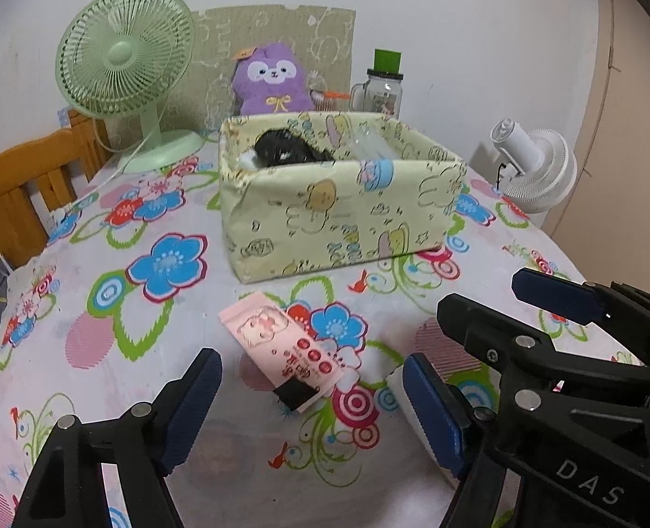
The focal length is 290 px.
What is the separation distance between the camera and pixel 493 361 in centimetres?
8.0

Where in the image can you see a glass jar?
(384, 87)

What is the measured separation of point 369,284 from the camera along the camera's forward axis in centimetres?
23.5

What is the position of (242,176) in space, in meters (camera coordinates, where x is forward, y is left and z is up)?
(0.159, 0.048, 0.052)

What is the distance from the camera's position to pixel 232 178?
0.514 ft

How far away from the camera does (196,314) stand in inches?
7.98

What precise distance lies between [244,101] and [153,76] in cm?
19.2

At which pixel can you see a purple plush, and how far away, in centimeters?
(272, 79), 42.9 centimeters

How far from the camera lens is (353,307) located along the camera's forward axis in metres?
0.218

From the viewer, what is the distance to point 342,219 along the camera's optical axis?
0.670ft

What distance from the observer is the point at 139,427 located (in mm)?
57

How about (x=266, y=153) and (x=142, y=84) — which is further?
(x=142, y=84)

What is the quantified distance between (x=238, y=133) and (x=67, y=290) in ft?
0.805

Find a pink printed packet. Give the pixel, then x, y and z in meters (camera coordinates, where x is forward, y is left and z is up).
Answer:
(288, 351), at (0.176, 0.023, -0.056)

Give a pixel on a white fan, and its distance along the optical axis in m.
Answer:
(535, 166), 0.608 m

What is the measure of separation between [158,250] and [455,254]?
303 mm

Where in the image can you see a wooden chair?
(5, 194)

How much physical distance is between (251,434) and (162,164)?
43.7cm

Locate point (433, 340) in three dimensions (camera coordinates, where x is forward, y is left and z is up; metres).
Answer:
(0.200, -0.082, -0.057)

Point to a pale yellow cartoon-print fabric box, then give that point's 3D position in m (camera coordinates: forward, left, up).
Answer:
(331, 211), at (0.195, -0.004, 0.036)

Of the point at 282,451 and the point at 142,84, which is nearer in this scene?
the point at 282,451

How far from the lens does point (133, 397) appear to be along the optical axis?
145mm

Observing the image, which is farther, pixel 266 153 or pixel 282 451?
pixel 266 153
